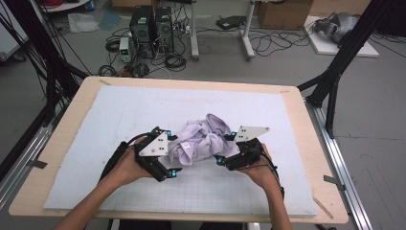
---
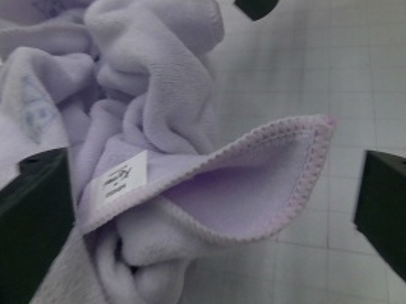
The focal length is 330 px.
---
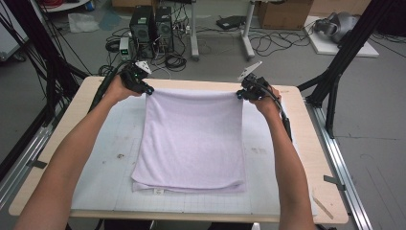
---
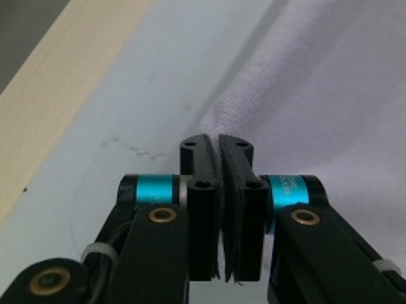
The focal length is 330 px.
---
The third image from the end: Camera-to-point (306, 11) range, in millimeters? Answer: ~254 mm
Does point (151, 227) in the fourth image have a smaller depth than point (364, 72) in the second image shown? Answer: Yep
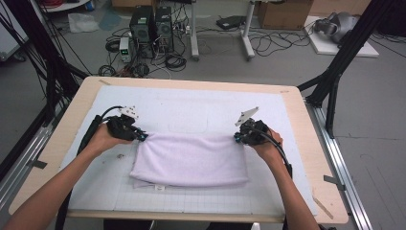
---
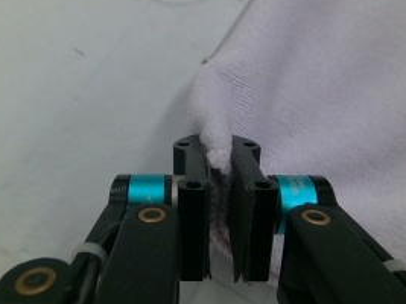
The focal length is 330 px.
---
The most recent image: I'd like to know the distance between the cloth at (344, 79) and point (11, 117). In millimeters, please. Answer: ~143 mm
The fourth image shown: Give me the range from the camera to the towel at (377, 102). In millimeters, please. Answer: ~194 mm
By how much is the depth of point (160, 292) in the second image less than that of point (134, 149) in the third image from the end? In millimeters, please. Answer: 88 mm
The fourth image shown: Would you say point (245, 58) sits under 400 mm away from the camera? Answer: Yep
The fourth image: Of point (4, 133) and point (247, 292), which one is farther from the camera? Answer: Point (4, 133)
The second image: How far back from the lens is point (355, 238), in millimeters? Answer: ~164 mm
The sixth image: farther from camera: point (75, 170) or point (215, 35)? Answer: Point (215, 35)
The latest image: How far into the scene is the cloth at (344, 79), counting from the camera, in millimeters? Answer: ~149 mm
